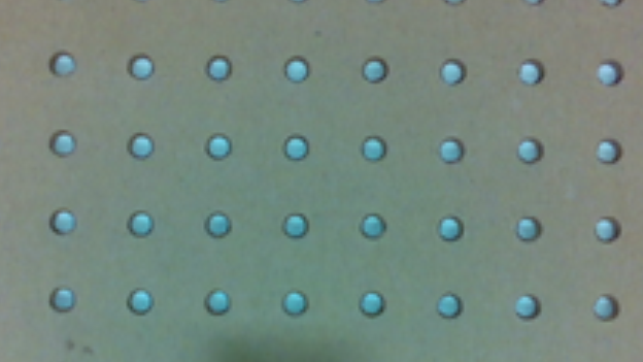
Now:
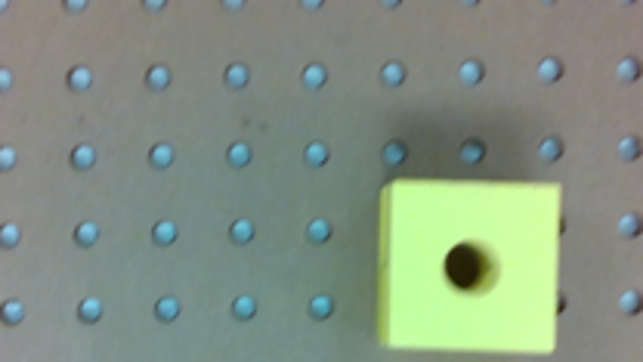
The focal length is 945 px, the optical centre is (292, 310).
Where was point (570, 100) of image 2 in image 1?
[391, 335]
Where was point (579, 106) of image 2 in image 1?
[400, 341]
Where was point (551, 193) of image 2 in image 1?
out of view
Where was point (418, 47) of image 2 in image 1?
[243, 279]
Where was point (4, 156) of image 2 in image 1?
out of view
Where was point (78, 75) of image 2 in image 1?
out of view
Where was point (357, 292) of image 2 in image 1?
out of view
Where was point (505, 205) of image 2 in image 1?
out of view
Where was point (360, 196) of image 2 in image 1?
out of view
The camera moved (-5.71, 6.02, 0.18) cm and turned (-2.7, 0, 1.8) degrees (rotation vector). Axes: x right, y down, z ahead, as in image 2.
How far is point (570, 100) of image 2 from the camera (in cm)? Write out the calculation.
In image 1: (391, 335)
Lens distortion: small
Corrected for the turn = (391, 335) rotated by (2.7, 0, -1.8) degrees = (391, 287)
Shift in y = 287 − 100 = 187 px
Pixels from centre = 287 − 310 = -23 px
Depth = (focal length × move down − pixels from centre × move ahead) / shift = (945 × 6.02 − (-23) × 0.18) / 187 = (5688.9 − (-4.14)) / 187 = 5693.04 / 187 = 30.4 cm
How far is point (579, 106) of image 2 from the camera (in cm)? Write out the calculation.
In image 1: (400, 341)
Lens distortion: small
Corrected for the turn = (400, 341) rotated by (2.7, 0, -1.8) degrees = (400, 293)
Shift in y = 293 − 106 = 187 px
Pixels from centre = 293 − 310 = -17 px
Depth = (focal length × move down − pixels from centre × move ahead) / shift = (945 × 6.02 − (-17) × 0.18) / 187 = (5688.9 − (-3.06)) / 187 = 5691.96 / 187 = 30.4 cm
